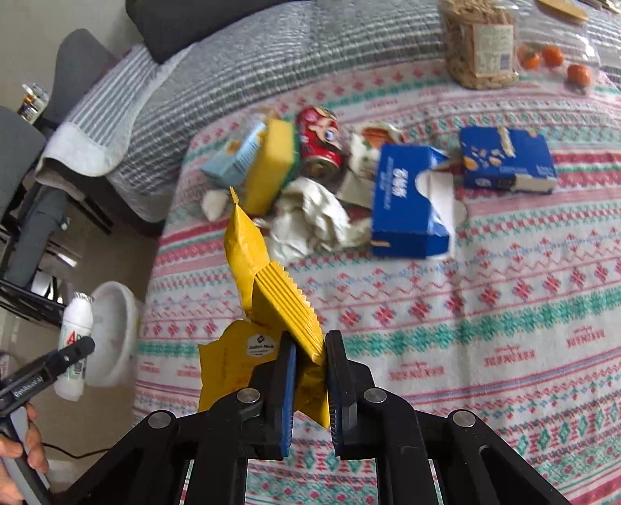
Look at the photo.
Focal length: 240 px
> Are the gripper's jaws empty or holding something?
Holding a yellow wrapper
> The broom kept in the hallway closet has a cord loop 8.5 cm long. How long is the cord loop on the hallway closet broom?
8.5 cm
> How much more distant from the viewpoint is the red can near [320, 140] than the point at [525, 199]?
About 69 mm.
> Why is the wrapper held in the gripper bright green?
It's yellow, not green.
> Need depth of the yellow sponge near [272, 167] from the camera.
Somewhere near 243 mm.
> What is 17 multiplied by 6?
102
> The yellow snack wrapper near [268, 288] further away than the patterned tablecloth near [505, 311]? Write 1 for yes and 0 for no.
0
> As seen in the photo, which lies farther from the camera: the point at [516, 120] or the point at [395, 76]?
That's the point at [395, 76].
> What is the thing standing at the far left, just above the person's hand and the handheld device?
A white bottle or can
